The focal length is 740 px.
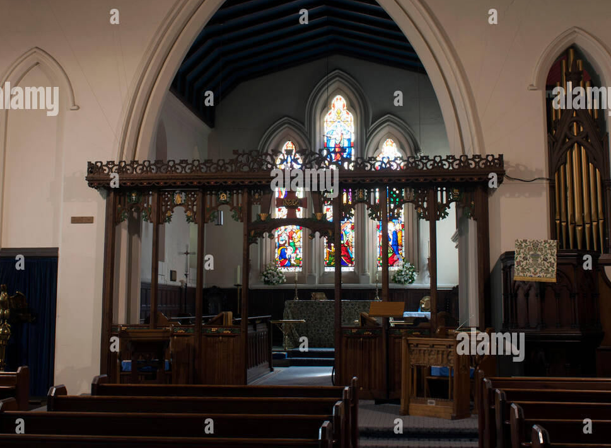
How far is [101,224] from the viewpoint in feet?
27.7

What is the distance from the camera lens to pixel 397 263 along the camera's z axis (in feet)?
49.5

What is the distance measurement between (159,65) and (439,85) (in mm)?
3328

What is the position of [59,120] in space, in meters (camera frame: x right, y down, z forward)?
(-2.95, -1.25, 8.84)

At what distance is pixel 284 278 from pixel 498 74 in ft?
25.8

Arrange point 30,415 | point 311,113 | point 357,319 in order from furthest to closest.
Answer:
point 311,113, point 357,319, point 30,415

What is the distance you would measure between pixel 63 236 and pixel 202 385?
176 inches

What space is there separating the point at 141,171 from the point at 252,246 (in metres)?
7.57

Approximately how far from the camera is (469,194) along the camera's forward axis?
26.1ft

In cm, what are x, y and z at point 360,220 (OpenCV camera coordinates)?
(114, -7, 1538)

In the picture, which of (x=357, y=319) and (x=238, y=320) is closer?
(x=238, y=320)

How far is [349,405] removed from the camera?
3.80 m

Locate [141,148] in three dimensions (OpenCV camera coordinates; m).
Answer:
(-1.93, -0.89, 8.71)

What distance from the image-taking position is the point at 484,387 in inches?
165

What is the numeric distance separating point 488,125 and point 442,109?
0.61 meters

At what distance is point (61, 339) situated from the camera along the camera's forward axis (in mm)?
8358

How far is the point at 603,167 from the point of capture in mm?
8143

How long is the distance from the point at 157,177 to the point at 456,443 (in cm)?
422

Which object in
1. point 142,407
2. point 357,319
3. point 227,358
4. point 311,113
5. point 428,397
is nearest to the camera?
point 142,407

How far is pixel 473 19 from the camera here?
27.8 feet

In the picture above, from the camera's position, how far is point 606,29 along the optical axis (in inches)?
325

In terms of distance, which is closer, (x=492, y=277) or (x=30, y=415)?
(x=30, y=415)

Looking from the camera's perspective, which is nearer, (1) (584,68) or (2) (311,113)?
(1) (584,68)
